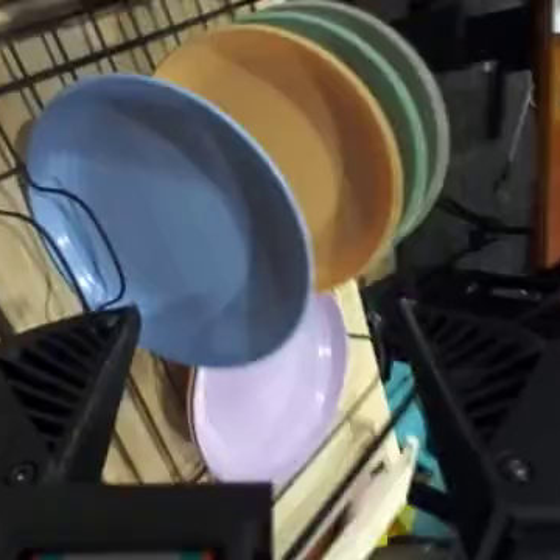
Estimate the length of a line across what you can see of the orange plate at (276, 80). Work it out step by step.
Physical size ≈ 15.3 cm
Edges: (223, 30), (387, 249)
Apparent size = √((387 - 223)² + (249 - 30)²) = 274 px
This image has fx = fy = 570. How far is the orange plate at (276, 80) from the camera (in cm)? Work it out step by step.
Distance from the camera = focal length × physical size / apparent size = 570 × 15.3 / 274 = 31.8 cm
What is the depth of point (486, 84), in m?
2.412
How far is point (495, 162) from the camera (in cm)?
263.1
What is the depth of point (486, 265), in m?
2.659
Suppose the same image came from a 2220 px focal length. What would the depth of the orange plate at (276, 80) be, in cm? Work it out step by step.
Distance from the camera = focal length × physical size / apparent size = 2220 × 15.3 / 274 = 124.0 cm
